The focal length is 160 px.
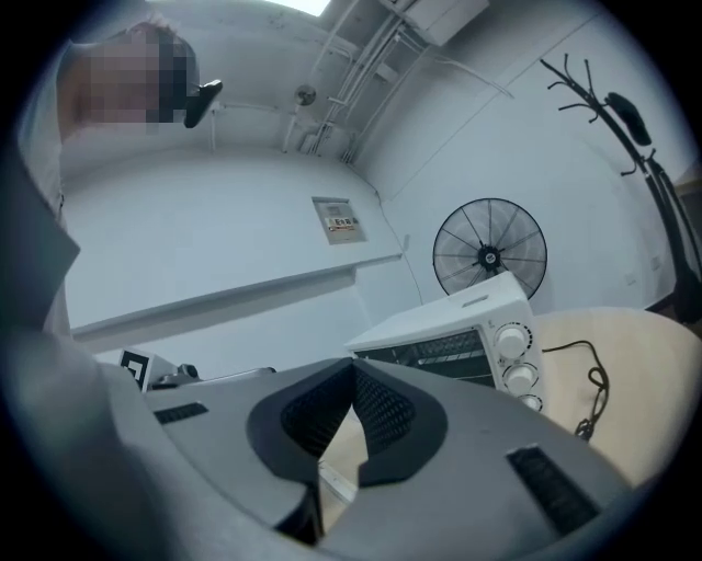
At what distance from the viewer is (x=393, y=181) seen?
1.78m

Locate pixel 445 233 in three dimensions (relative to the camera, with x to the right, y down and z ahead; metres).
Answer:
(0.683, -0.302, 1.090)

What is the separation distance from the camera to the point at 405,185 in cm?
168.1

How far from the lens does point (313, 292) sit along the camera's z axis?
131.1 cm

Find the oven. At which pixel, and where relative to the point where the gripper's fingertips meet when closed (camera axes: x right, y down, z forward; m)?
(460,329), offset (0.174, 0.030, 0.116)

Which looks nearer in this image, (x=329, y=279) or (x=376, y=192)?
(x=329, y=279)

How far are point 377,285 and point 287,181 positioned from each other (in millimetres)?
1354

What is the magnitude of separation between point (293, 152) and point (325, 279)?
5.359 feet

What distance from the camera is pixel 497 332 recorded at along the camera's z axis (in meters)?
0.18

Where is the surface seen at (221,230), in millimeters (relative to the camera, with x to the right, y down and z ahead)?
(-922, -315, 966)

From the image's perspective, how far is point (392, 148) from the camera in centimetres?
165.1

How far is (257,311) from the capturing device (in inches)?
41.27

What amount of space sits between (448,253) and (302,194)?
4.552ft

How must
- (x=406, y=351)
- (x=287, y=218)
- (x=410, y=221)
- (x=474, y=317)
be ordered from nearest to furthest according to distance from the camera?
1. (x=474, y=317)
2. (x=406, y=351)
3. (x=287, y=218)
4. (x=410, y=221)

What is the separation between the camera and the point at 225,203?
3.448ft

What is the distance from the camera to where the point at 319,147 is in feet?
5.83

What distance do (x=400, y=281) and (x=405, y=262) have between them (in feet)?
0.91

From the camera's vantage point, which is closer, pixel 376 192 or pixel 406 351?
pixel 406 351
